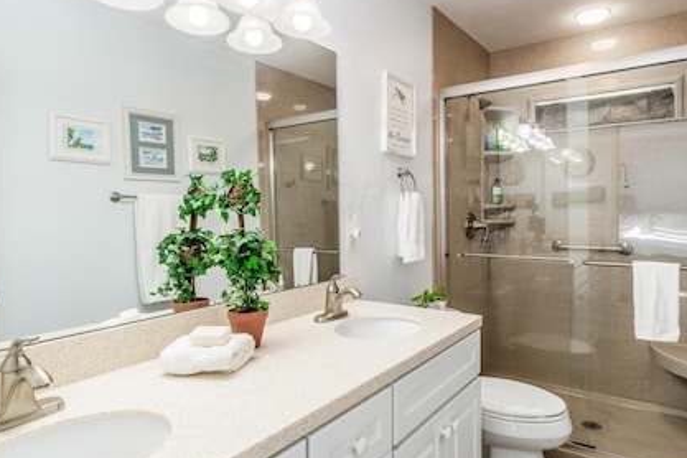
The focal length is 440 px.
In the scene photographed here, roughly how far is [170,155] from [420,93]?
156 centimetres

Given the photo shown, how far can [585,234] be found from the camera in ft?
7.80

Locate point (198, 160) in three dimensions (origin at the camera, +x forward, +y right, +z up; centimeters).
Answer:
(132, -42, 21)

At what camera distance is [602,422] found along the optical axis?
2.34 metres

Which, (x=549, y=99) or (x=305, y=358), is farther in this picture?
(x=549, y=99)

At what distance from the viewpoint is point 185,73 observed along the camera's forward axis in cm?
129

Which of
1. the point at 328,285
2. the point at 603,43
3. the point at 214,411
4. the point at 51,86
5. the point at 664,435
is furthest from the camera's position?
the point at 603,43

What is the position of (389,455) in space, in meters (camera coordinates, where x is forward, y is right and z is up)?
(1.08, 0.11, -0.53)

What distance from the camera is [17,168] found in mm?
991

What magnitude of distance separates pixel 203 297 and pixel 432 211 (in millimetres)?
1549

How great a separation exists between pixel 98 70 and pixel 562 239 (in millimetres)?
2332

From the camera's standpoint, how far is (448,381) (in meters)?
1.34

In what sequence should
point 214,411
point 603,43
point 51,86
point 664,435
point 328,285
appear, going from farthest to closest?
point 603,43 > point 664,435 > point 328,285 > point 51,86 > point 214,411

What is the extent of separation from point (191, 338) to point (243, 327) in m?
0.17

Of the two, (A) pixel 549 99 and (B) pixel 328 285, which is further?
(A) pixel 549 99

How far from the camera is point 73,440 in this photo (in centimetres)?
88

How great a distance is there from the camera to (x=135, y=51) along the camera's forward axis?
118 centimetres

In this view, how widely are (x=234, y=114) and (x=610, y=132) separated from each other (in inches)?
79.2

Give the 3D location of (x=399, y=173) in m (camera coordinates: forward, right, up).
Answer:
(2.22, 0.29, 0.29)

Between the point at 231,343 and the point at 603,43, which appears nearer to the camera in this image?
the point at 231,343

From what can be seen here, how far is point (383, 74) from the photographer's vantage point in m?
2.04

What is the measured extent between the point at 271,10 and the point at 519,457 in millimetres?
1926

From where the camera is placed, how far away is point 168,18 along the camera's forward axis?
1.23 meters
